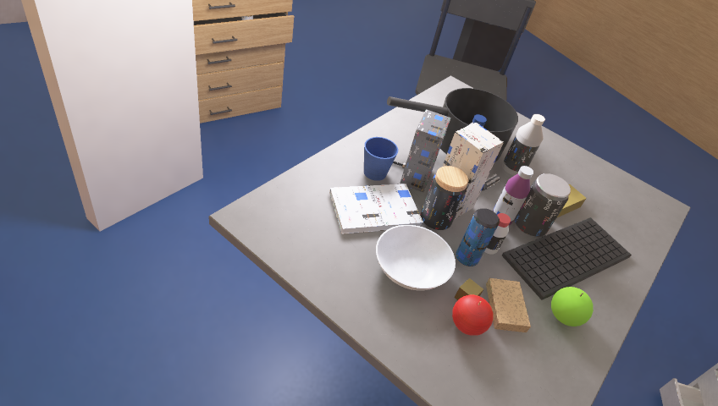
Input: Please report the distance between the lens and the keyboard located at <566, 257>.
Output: approximately 1.147 m
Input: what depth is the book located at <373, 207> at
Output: approximately 1.157 m
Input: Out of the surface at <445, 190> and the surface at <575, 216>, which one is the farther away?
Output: the surface at <575, 216>
